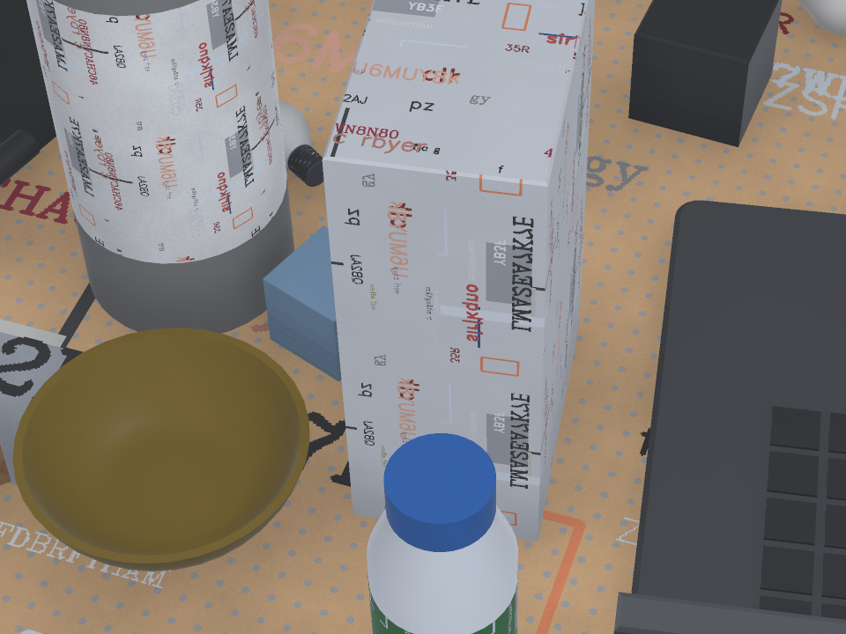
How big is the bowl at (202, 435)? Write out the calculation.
Real size ≈ 9.5 cm
Endpoints: (22, 498), (303, 400)
Apparent size = √((303 − 22)² + (498 − 400)²) = 298 px
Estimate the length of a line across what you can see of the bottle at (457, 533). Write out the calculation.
Real size ≈ 4.0 cm
Endpoints: (370, 533), (514, 533)
Apparent size = 514 − 370 = 144 px
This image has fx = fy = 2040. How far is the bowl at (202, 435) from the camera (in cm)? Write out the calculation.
Distance = focal length × real size / apparent size = 2040 × 9.5 / 298 = 65.0 cm
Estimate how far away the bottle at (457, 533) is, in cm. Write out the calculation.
Distance = focal length × real size / apparent size = 2040 × 4.0 / 144 = 56.7 cm
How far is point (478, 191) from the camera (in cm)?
54.8
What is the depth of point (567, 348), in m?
0.69
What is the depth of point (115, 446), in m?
0.69
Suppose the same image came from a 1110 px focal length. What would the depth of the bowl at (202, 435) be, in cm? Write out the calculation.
Distance = focal length × real size / apparent size = 1110 × 9.5 / 298 = 35.4 cm
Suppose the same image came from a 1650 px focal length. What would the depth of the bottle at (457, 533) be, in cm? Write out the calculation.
Distance = focal length × real size / apparent size = 1650 × 4.0 / 144 = 45.8 cm
